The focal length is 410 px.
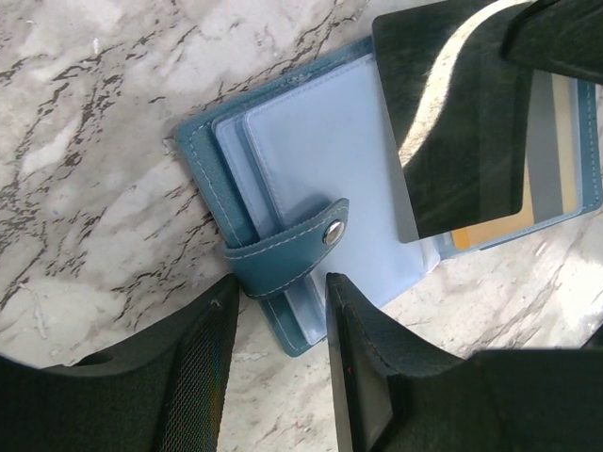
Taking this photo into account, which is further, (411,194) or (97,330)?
(411,194)

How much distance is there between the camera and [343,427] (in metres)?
0.102

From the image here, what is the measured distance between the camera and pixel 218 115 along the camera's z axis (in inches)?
4.96

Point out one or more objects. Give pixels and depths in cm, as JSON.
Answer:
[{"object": "yellow-orange credit card", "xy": [492, 231], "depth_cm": 17.1}, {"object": "dark grey credit card", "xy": [464, 122], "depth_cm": 14.7}, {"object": "teal-blue card holder", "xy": [294, 179], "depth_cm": 13.7}]

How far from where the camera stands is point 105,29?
0.113 m

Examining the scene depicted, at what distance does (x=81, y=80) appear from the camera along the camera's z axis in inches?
4.49

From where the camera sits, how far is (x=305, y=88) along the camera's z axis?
0.427 ft

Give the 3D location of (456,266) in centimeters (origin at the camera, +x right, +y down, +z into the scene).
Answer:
(7.6, 2.0, 20.1)

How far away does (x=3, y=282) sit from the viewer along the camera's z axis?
120 millimetres

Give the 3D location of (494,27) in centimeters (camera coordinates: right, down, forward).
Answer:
(6.3, -6.5, 13.3)

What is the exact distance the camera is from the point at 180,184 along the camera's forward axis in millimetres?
133

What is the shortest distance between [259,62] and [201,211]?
0.173ft

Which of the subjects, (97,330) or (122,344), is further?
(97,330)

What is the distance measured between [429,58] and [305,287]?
0.091m

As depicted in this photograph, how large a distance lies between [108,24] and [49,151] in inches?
1.54

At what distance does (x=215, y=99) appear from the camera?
13.1 cm

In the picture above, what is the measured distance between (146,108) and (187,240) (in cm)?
4.4

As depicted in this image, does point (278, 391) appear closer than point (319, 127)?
No
